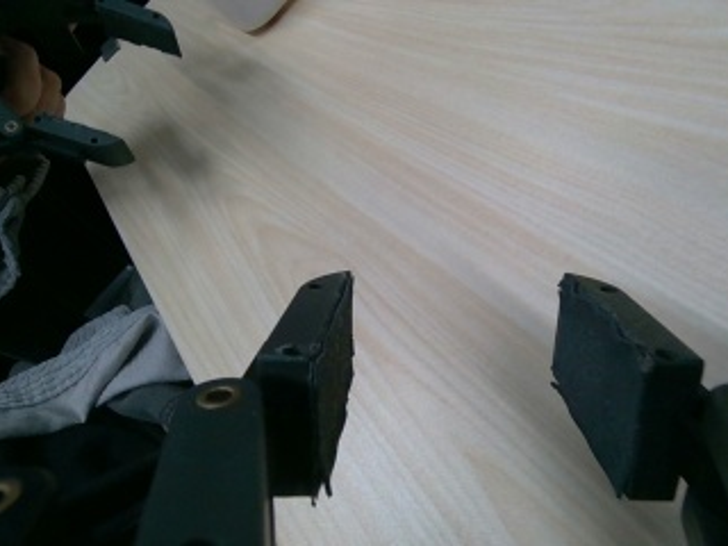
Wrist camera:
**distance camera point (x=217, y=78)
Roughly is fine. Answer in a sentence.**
Along the camera's viewing axis, point (x=217, y=78) is 36cm out.

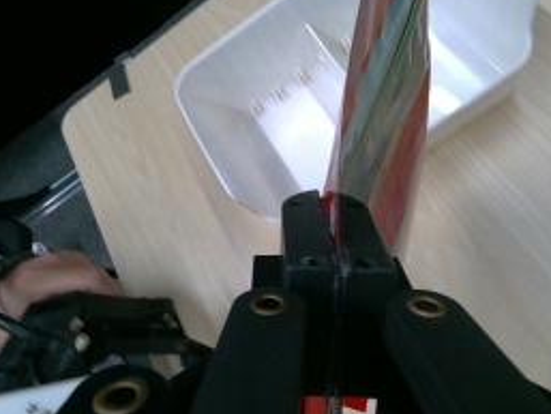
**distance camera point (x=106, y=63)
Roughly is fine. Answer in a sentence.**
Along the camera's viewing axis, point (x=106, y=63) is 126cm out.

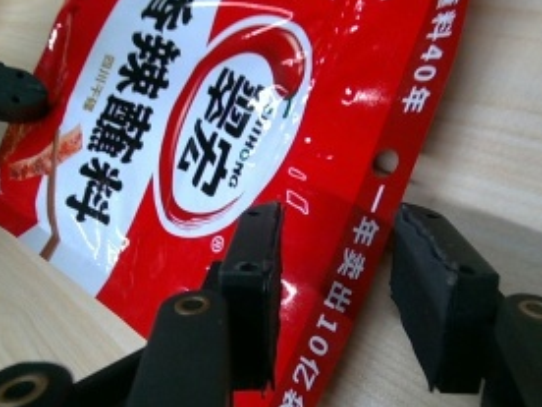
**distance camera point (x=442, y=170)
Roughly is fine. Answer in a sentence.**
Along the camera's viewing axis, point (x=442, y=170) is 11cm out.

